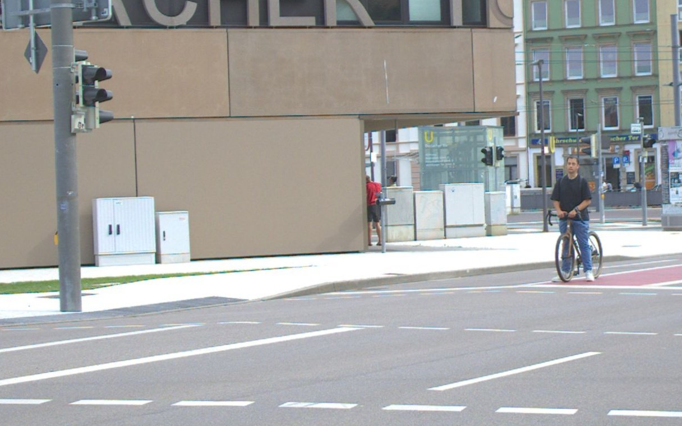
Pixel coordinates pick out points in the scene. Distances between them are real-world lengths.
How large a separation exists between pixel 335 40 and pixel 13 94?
672 centimetres

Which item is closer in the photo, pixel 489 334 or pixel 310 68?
pixel 489 334

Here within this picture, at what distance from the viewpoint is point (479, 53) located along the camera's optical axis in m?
40.6

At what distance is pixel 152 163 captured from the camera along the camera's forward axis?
38160mm

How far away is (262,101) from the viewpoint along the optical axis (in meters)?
38.9

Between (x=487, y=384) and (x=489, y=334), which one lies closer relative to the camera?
(x=487, y=384)

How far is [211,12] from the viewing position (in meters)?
38.7

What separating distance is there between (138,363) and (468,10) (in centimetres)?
2589

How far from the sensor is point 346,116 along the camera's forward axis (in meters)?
39.6

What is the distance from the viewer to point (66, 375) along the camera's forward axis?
1478cm

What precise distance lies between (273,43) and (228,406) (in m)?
27.0

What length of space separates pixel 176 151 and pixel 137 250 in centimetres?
220

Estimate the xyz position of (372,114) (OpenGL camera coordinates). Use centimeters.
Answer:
(64, 203, -3978)

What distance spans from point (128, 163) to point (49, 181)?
1594 mm

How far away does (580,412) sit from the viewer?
12.2 metres

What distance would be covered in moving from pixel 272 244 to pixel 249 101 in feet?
9.53

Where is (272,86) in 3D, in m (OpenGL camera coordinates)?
(-1.38, 2.57, -39.04)

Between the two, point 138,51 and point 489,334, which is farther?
point 138,51

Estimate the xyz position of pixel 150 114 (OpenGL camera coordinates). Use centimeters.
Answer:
(-376, 192, -3792)

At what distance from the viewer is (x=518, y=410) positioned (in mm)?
12226

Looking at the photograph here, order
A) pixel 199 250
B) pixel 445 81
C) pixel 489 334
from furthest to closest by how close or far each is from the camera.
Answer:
pixel 445 81
pixel 199 250
pixel 489 334

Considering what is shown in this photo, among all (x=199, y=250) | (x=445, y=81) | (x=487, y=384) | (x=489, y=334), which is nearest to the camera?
(x=487, y=384)

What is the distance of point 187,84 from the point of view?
126 feet
